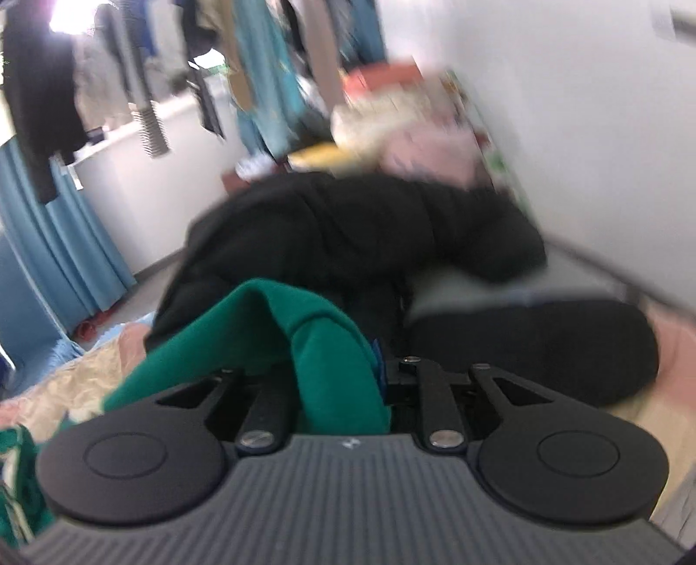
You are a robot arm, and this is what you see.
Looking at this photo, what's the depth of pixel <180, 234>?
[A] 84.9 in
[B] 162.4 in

A

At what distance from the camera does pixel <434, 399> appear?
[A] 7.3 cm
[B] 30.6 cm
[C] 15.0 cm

A

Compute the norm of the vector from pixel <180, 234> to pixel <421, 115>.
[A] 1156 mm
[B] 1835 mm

B

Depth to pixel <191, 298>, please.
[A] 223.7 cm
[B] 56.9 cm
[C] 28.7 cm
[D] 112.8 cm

C

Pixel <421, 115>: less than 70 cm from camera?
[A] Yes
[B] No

B

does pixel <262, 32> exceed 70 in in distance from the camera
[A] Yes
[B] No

B

